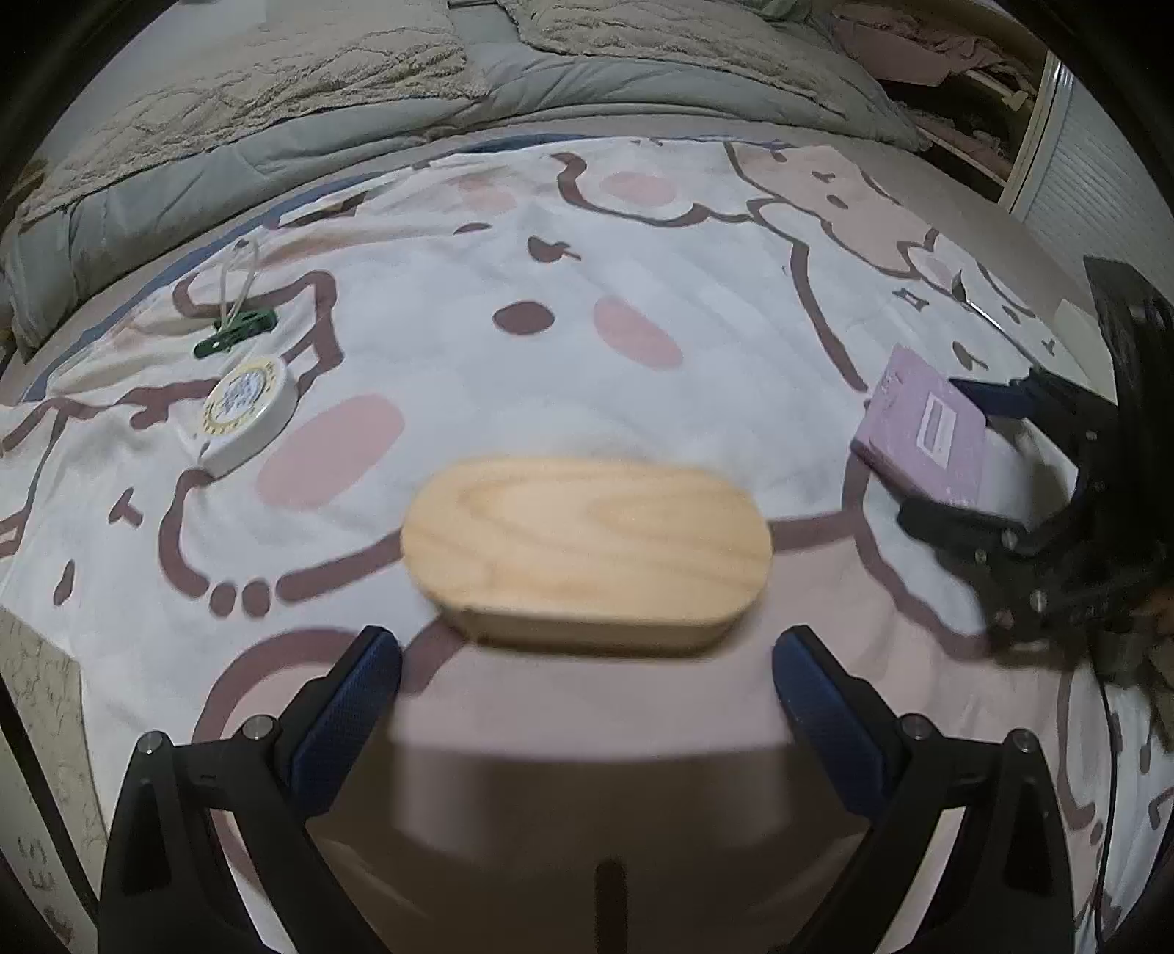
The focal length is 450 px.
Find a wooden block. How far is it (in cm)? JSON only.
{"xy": [532, 551], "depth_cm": 10.2}
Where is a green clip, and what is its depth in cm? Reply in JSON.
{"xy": [250, 323], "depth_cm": 17.3}
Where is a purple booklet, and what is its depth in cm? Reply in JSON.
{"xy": [919, 435], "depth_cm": 15.2}
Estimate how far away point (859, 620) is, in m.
0.11
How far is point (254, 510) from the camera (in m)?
0.13
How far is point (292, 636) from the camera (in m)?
0.11
